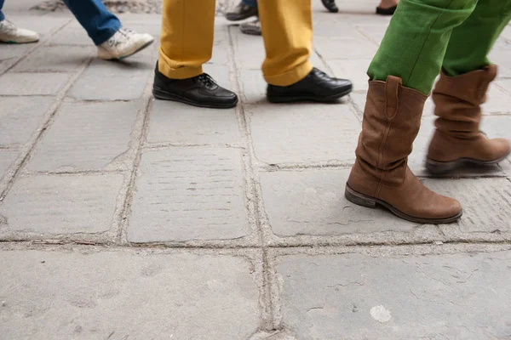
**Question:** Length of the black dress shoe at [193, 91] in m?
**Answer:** about 0.30 m

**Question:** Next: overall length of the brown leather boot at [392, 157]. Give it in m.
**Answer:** about 0.37 m

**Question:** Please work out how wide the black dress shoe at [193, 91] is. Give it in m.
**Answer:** about 0.10 m

